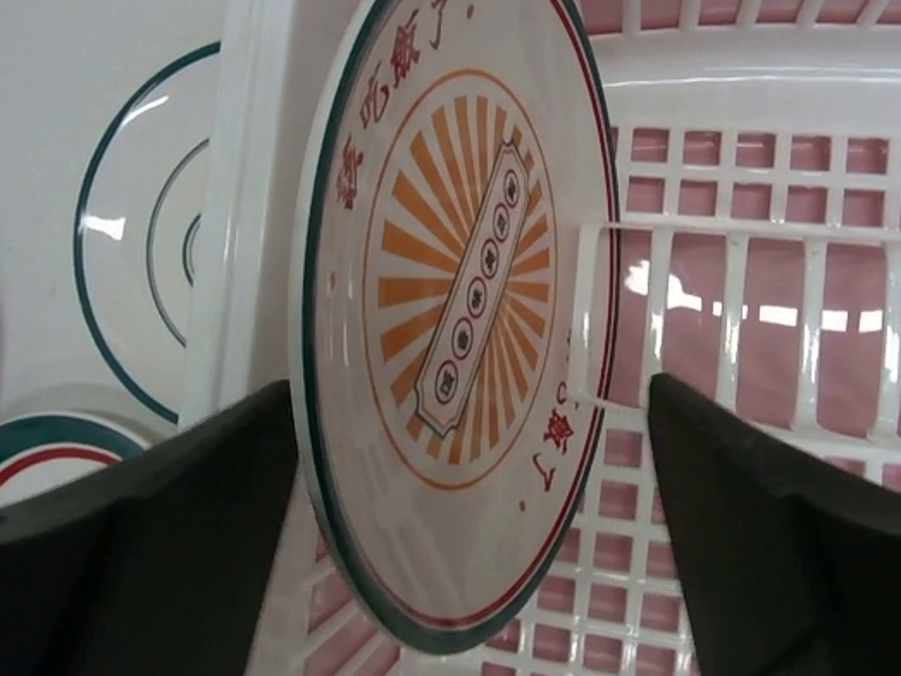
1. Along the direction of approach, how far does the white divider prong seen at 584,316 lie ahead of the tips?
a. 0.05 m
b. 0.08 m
b
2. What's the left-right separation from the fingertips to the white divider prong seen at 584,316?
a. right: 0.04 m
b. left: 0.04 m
a
